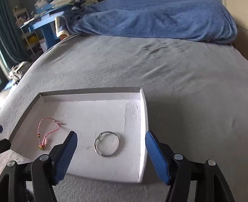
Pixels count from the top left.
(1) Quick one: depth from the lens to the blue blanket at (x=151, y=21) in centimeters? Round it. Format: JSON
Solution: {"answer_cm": 66}
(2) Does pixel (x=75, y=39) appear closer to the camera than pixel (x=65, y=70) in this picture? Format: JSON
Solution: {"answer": false}
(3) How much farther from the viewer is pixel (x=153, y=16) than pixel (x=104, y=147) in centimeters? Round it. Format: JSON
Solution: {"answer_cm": 44}
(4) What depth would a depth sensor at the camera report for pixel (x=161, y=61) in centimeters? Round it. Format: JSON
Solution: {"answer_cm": 42}
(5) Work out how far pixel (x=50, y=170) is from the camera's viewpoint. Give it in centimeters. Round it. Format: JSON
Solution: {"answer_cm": 6}
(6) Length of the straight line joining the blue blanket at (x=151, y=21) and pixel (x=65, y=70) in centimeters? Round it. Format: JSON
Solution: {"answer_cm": 62}
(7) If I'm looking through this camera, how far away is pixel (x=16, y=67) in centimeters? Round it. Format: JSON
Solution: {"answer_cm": 116}
